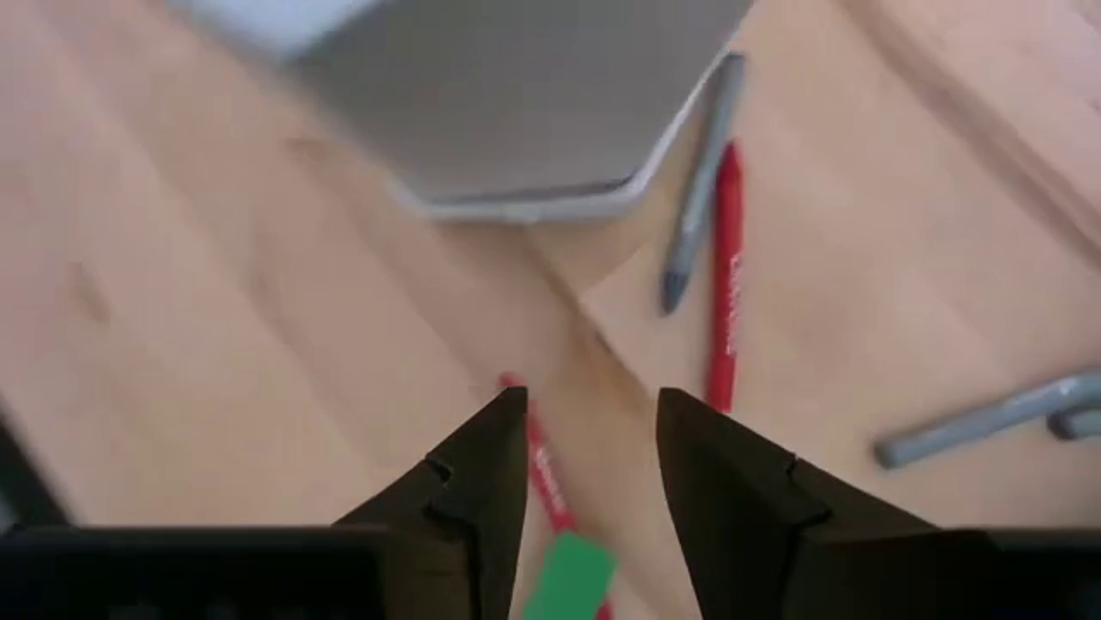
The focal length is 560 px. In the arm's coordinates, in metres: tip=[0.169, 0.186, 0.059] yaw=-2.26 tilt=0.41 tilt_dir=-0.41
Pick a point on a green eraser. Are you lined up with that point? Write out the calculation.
Green eraser: at (578, 565)
Going straight down, the gripper lands at: (605, 377)
Error right in the image: about -0.008 m
Error up in the image: about -0.057 m
Image right, in the arm's axes = (cos(yaw), sin(yaw)) = (cos(-2.26), sin(-2.26)) = (-0.636, -0.772)
Image up, in the arm's axes = (-sin(yaw), cos(yaw)) = (0.772, -0.636)
Move = error right * image right + error up * image up = -0.008 * (-0.636, -0.772) + (-0.057) * (0.772, -0.636) = (-0.039, 0.042) m
Goal = tip + move = (0.169, 0.186) + (-0.039, 0.042) = (0.130, 0.228) m
Distance to move = sqrt((-0.039)^2 + 0.042^2) = 0.057 m
Lined up (within 0.02 m)? 0.057 >= 0.02, so no
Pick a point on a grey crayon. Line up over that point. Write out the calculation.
Grey crayon: at (1069, 395)
Going straight down, the gripper lands at: (605, 377)
Error right in the image: about 0.137 m
Error up in the image: about -0.004 m
Image right, in the arm's axes = (cos(yaw), sin(yaw)) = (cos(-2.26), sin(-2.26)) = (-0.636, -0.772)
Image up, in the arm's axes = (-sin(yaw), cos(yaw)) = (0.772, -0.636)
Move = error right * image right + error up * image up = 0.137 * (-0.636, -0.772) + (-0.004) * (0.772, -0.636) = (-0.090, -0.103) m
Goal = tip + move = (0.169, 0.186) + (-0.090, -0.103) = (0.079, 0.083) m
Distance to move = sqrt((-0.090)^2 + (-0.103)^2) = 0.137 m
Lined up before moving (within 0.02 m)? 0.137 >= 0.02, so no
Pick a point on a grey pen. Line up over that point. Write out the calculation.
Grey pen: at (728, 78)
Going straight down, the gripper lands at: (605, 377)
Error right in the image: about 0.040 m
Error up in the image: about 0.098 m
Image right, in the arm's axes = (cos(yaw), sin(yaw)) = (cos(-2.26), sin(-2.26)) = (-0.636, -0.772)
Image up, in the arm's axes = (-sin(yaw), cos(yaw)) = (0.772, -0.636)
Move = error right * image right + error up * image up = 0.040 * (-0.636, -0.772) + 0.098 * (0.772, -0.636) = (0.050, -0.093) m
Goal = tip + move = (0.169, 0.186) + (0.050, -0.093) = (0.219, 0.093) m
Distance to move = sqrt(0.050^2 + (-0.093)^2) = 0.106 m
Lined up before moving (within 0.02 m)? 0.106 >= 0.02, so no
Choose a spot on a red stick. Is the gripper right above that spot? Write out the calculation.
Red stick: at (728, 183)
Going straight down, the gripper lands at: (605, 377)
Error right in the image: about 0.040 m
Error up in the image: about 0.063 m
Image right, in the arm's axes = (cos(yaw), sin(yaw)) = (cos(-2.26), sin(-2.26)) = (-0.636, -0.772)
Image up, in the arm's axes = (-sin(yaw), cos(yaw)) = (0.772, -0.636)
Move = error right * image right + error up * image up = 0.040 * (-0.636, -0.772) + 0.063 * (0.772, -0.636) = (0.023, -0.071) m
Goal = tip + move = (0.169, 0.186) + (0.023, -0.071) = (0.192, 0.115) m
Distance to move = sqrt(0.023^2 + (-0.071)^2) = 0.075 m
Lined up (within 0.02 m)? 0.075 >= 0.02, so no
